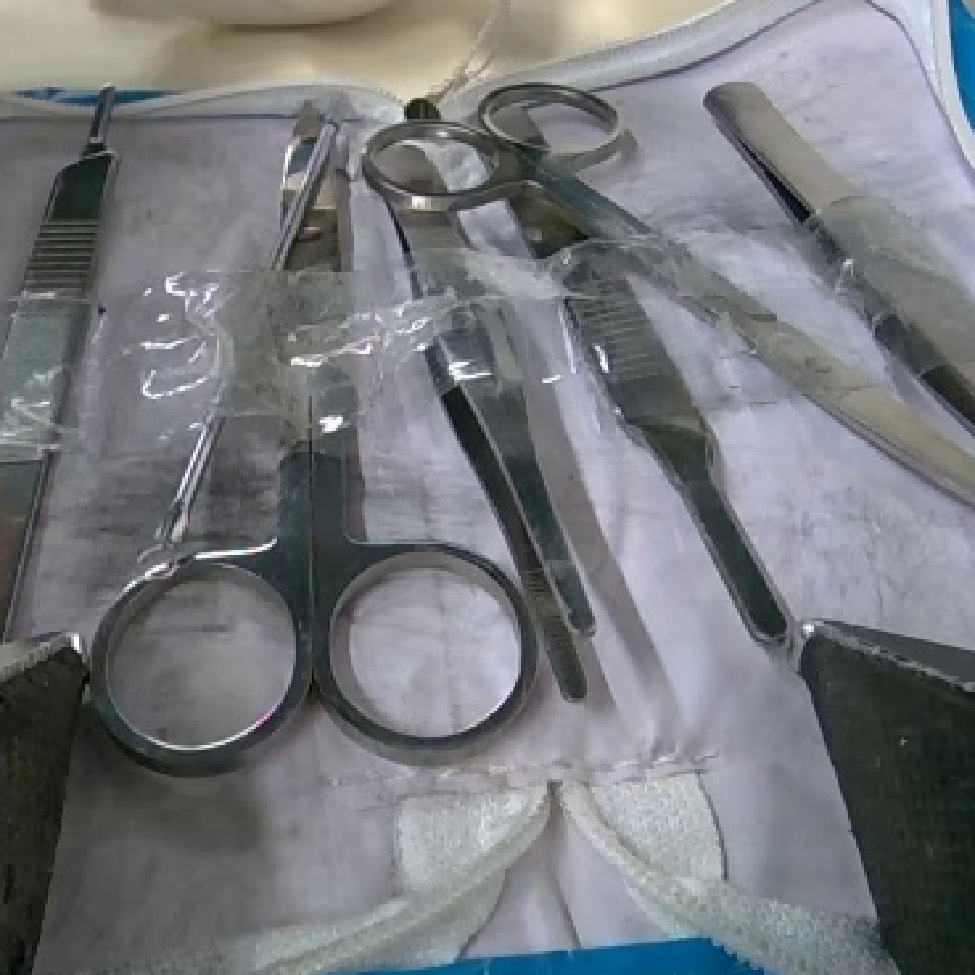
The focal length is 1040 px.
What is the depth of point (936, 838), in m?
0.079
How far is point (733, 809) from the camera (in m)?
0.096
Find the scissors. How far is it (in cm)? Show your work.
Pixel: (315, 566)
Opposite edges: (194, 776), (431, 542)
Size in the image = sqrt((431 - 194)**2 + (776 - 542)**2) = 333 px
True size ~ 3.5 cm
Depth = focal length * true size / size in the image = 1040 * 3.5 / 333 = 10.9 cm
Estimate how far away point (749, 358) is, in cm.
12.6
